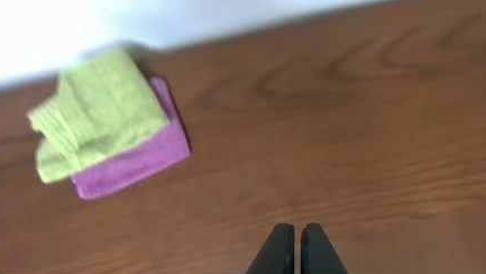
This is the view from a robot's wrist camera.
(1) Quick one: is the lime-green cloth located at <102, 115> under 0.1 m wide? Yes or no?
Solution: No
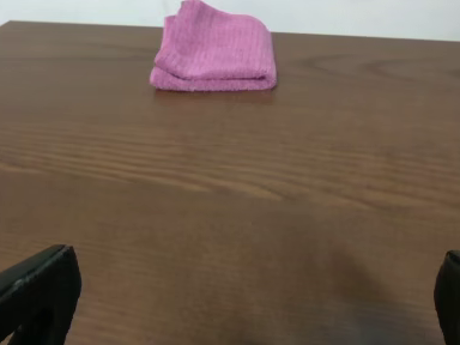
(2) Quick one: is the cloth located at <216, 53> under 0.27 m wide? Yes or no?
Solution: Yes
